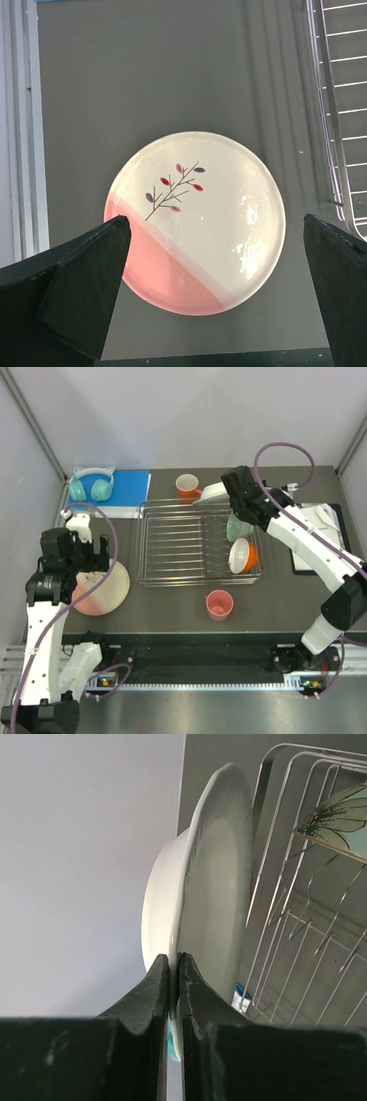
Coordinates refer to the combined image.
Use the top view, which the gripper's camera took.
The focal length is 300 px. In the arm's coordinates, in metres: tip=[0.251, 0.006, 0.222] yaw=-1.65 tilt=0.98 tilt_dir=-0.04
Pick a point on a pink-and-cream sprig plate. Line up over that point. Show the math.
Pink-and-cream sprig plate: pixel (194, 222)
Spot straight below the gripper: (227, 218)
Gap right in the picture ≈ -0.038 m
Gap up in the picture ≈ -0.004 m
Picture right, in the arm's axes = (cos(yaw), sin(yaw)) = (cos(-1.65), sin(-1.65)) = (-0.079, -0.997)
Picture up, in the arm's axes = (-sin(yaw), cos(yaw)) = (0.997, -0.079)
Move = gap right · picture right + gap up · picture up = -0.038 · (-0.079, -0.997) + (-0.004) · (0.997, -0.079) = (-0.001, 0.038) m
New position = tip + move = (0.251, 0.006) + (-0.001, 0.038) = (0.250, 0.044) m
Length of the move = √((-0.001)² + 0.038²) = 0.038 m
Lined up before the move (within 0.02 m)? 0.038 ≥ 0.02, so no
